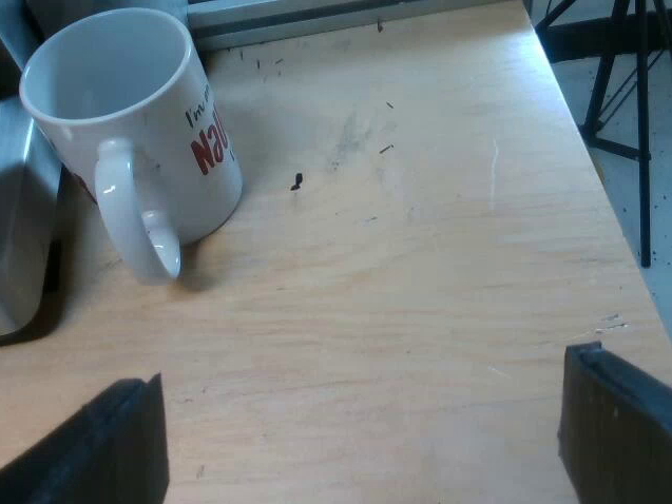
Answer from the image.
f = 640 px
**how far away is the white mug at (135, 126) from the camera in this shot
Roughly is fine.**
286 mm.

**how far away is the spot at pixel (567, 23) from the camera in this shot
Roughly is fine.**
1429 mm.

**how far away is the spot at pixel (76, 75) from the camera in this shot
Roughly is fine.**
334 mm.

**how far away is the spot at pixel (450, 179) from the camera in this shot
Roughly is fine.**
361 mm.

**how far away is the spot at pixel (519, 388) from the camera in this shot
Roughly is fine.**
284 mm.

